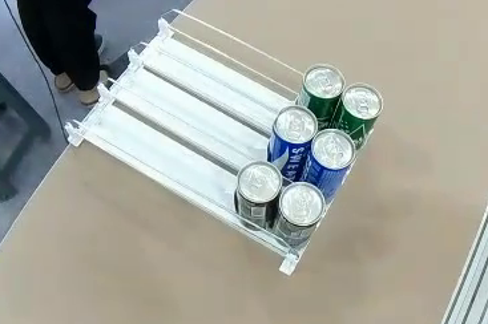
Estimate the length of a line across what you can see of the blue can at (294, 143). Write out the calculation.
Actual size ≈ 4.7 cm
Opposite edges: (272, 136), (310, 148)
Size in the image = √((310 - 272)² + (148 - 136)²) = 40 px
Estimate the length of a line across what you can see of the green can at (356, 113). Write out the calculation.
Actual size ≈ 4.6 cm
Opposite edges: (341, 105), (374, 122)
Size in the image = √((374 - 341)² + (122 - 105)²) = 37 px
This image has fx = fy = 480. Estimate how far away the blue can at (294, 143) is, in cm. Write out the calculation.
Depth = focal length × actual size / size in the image = 480 × 4.7 / 40 = 56.4 cm
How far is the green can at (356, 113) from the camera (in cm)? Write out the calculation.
Depth = focal length × actual size / size in the image = 480 × 4.6 / 37 = 59.7 cm
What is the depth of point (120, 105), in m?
0.673
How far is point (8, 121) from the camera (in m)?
1.527
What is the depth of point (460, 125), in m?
0.761
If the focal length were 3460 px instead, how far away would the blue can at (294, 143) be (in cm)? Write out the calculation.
Depth = focal length × actual size / size in the image = 3460 × 4.7 / 40 = 406.6 cm
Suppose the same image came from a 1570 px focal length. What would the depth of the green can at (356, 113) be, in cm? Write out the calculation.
Depth = focal length × actual size / size in the image = 1570 × 4.6 / 37 = 195.2 cm
